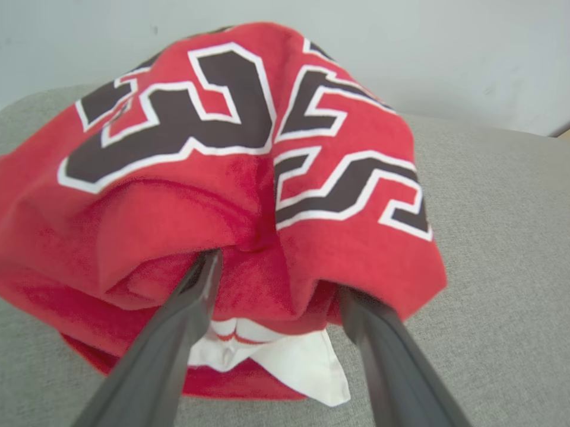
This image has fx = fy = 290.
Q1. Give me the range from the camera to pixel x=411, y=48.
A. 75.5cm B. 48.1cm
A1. B. 48.1cm

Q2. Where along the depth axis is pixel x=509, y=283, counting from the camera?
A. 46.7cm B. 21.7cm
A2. B. 21.7cm

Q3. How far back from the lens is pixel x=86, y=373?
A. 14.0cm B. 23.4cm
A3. A. 14.0cm

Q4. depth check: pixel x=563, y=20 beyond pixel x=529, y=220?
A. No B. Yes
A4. B. Yes

